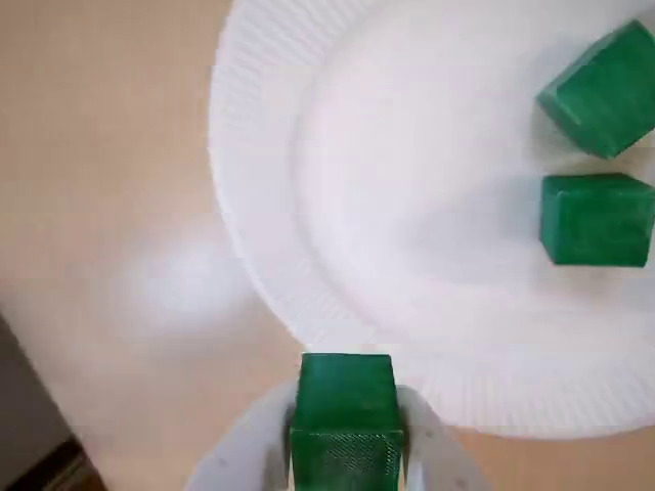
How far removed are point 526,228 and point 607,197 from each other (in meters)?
0.025

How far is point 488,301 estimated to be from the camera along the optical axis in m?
0.124

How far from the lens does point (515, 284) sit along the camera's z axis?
0.392 ft

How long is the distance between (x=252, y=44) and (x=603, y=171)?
11.0 centimetres

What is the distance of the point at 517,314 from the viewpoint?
0.122 metres

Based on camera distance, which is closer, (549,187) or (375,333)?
(549,187)

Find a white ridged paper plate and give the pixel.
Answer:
(256, 234)

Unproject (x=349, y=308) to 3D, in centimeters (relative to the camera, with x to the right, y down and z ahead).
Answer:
(2.0, 1.6, 14.0)

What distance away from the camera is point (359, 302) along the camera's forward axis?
0.455 ft

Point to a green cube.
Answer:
[345,404]

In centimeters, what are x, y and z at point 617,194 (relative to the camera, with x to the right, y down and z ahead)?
(7.8, -1.8, 8.7)

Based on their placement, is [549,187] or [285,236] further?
[285,236]

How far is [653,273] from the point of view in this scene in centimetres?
10.4

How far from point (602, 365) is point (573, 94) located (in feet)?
0.280

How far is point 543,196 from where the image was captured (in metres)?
0.104

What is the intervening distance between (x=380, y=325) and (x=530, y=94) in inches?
3.44

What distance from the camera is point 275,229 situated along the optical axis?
13.6 cm

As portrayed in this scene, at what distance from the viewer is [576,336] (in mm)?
117
